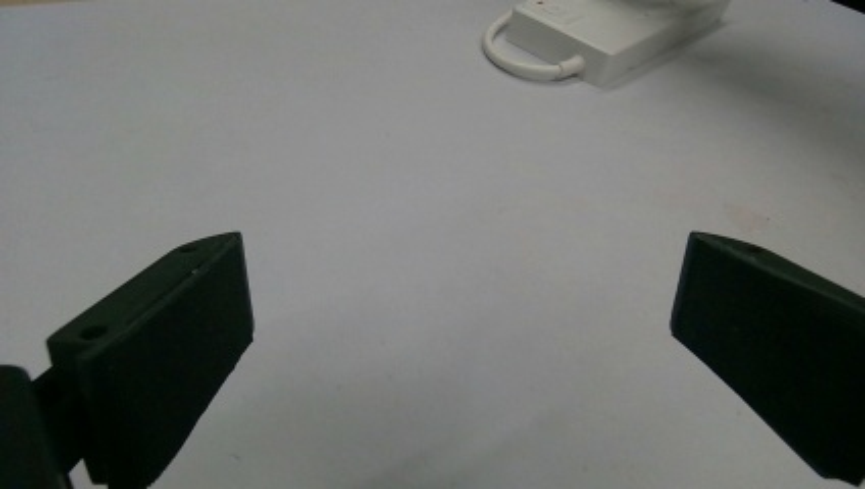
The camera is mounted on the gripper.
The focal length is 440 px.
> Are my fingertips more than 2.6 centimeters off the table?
yes
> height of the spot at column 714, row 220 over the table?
roughly 0.0 centimeters
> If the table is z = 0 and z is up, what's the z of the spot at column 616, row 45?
roughly 2.3 centimeters
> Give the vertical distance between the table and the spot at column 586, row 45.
roughly 2.2 centimeters
